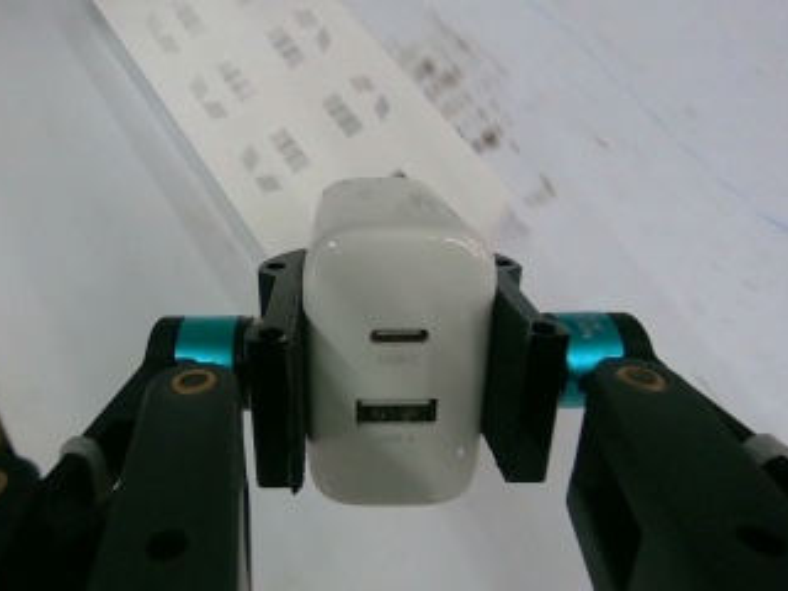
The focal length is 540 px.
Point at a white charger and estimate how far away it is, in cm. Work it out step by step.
Position in the image: (400, 267)
Edges: (309, 341), (486, 341)
Apparent size = 486 − 309 = 177 px
True size ≈ 3.1 cm
Depth = focal length × true size ÷ apparent size = 540 × 3.1 ÷ 177 = 9.5 cm
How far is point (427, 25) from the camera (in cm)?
25.0
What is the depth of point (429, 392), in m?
0.09
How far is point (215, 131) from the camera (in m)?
0.21
